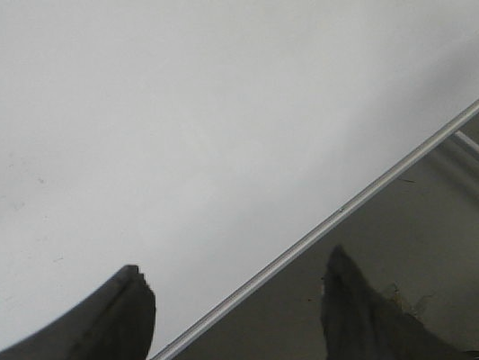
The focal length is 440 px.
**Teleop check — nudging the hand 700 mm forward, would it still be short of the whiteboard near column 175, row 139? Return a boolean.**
false

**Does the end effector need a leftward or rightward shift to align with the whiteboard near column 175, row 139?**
left

